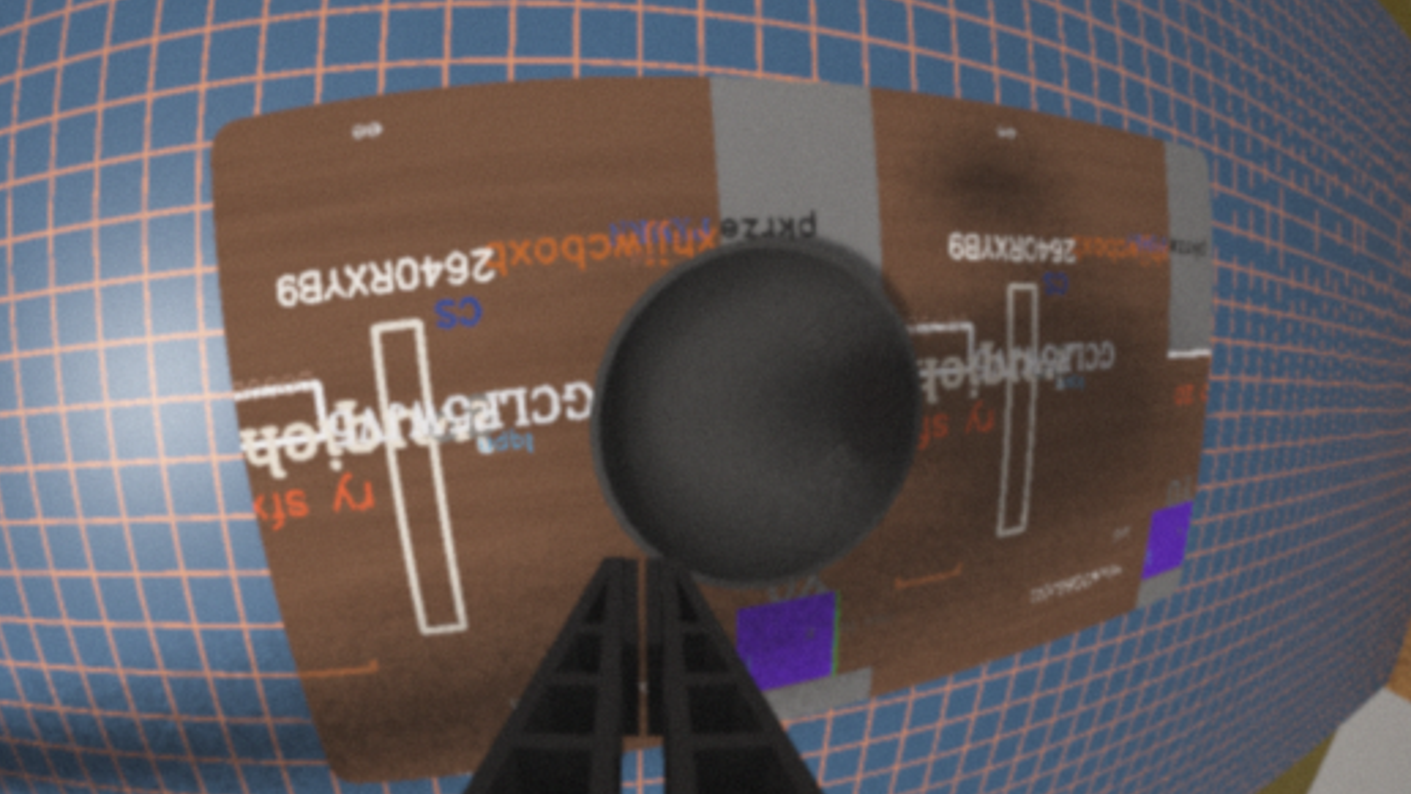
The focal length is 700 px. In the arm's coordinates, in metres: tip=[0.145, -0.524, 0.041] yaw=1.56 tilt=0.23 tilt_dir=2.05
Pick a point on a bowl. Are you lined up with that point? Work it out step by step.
Bowl: at (757, 413)
Where the gripper would land: (564, 434)
Offset right in the image ≈ 0.068 m
Offset up in the image ≈ 0.006 m
Image right, in the arm's axes = (cos(yaw), sin(yaw)) = (cos(1.56), sin(1.56)) = (0.011, 1.000)
Image up, in the arm's axes = (-sin(yaw), cos(yaw)) = (-1.000, 0.011)
Move = offset right × image right + offset up × image up = 0.068 × (0.011, 1.000) + 0.006 × (-1.000, 0.011) = (-0.005, 0.068) m
Target = tip + move = (0.145, -0.524) + (-0.005, 0.068) = (0.140, -0.456) m
Distance to move = √((-0.005)² + 0.068²) = 0.068 m
Lined up (within 0.02 m)? 0.068 ≥ 0.02, so no
